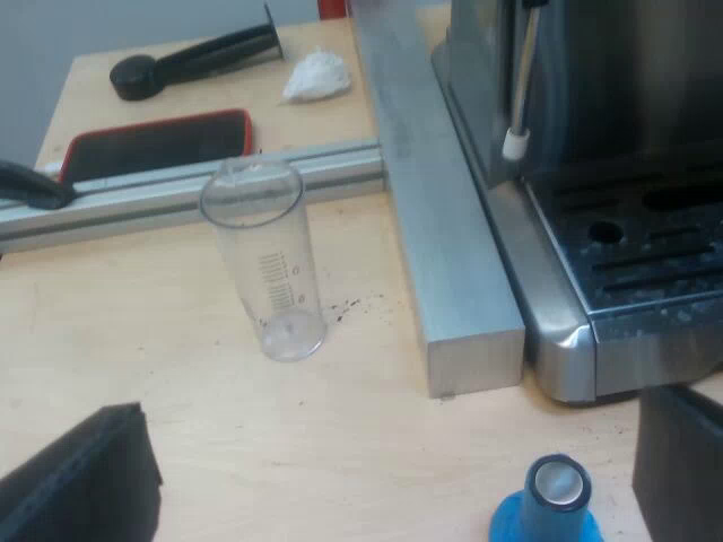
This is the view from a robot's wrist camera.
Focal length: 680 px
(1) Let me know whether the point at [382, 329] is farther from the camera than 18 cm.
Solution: yep
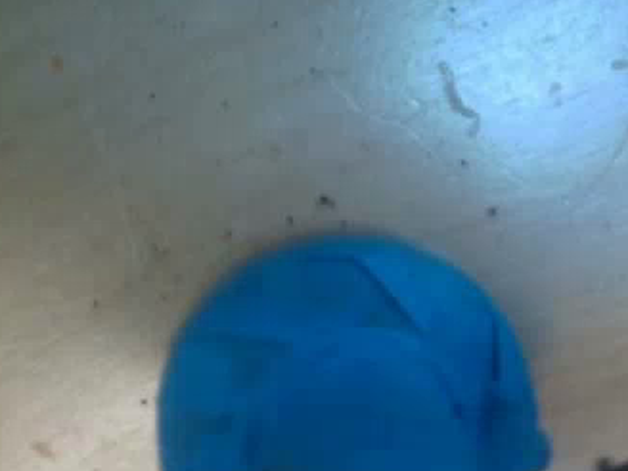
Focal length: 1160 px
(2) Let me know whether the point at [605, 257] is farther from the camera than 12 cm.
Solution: yep
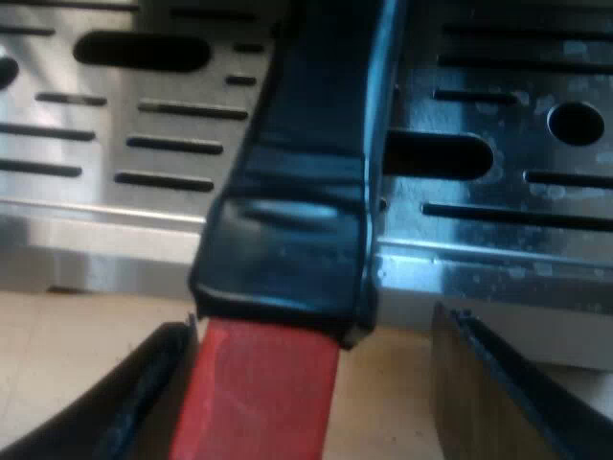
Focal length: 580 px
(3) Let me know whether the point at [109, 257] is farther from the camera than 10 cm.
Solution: yep
